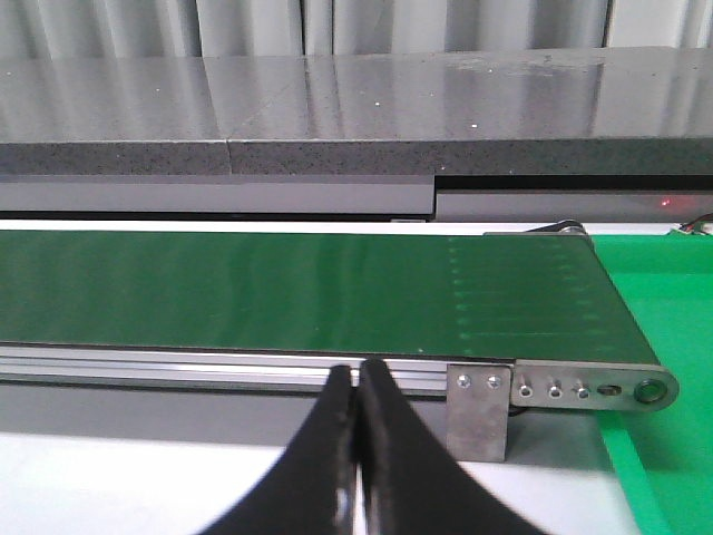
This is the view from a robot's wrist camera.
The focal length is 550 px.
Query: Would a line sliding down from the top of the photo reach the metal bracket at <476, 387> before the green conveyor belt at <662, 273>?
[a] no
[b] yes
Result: [a]
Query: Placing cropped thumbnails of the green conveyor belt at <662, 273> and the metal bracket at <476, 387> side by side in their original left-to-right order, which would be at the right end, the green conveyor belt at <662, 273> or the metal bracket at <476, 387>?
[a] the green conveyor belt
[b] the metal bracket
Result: [a]
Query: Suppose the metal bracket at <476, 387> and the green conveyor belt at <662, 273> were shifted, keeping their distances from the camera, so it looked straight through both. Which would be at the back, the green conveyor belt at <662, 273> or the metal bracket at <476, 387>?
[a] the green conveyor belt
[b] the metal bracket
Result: [a]
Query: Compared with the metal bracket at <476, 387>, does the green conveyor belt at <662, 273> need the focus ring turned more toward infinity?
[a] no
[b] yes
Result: [b]
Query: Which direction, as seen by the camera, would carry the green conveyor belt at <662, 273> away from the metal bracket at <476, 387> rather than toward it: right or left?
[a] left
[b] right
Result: [b]
